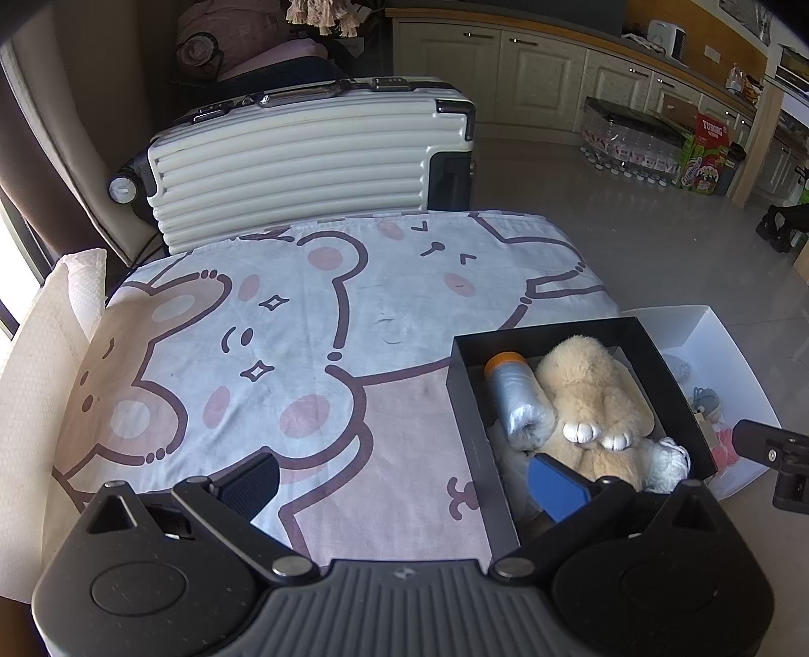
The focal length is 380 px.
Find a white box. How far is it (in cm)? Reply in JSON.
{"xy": [692, 334], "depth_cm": 58.3}
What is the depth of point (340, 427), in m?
0.338
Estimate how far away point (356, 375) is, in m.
0.373
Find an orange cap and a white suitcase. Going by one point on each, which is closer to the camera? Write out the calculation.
Orange cap: pixel (506, 357), depth ~ 33.2 cm
White suitcase: pixel (242, 165), depth ~ 43.1 cm
Comparison: 33.2 < 43.1
Closer: orange cap
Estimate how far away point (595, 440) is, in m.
0.258
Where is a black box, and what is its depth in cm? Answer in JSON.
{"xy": [473, 409], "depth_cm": 27.8}
